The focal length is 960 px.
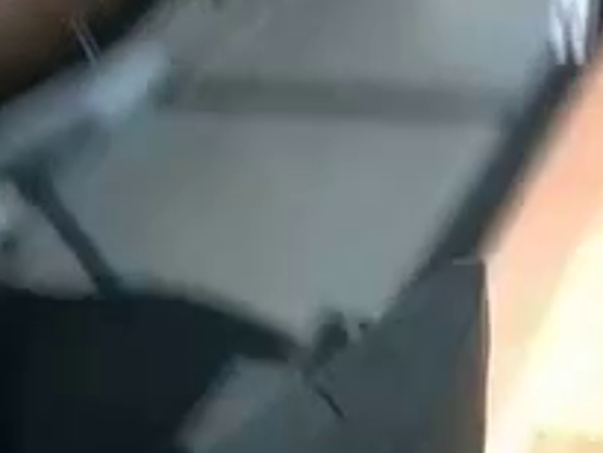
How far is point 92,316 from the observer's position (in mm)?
671

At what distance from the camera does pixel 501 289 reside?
49.4 centimetres

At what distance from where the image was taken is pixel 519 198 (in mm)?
550

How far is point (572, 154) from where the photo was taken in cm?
56.8

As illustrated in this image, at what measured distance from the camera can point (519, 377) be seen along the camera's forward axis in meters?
0.439
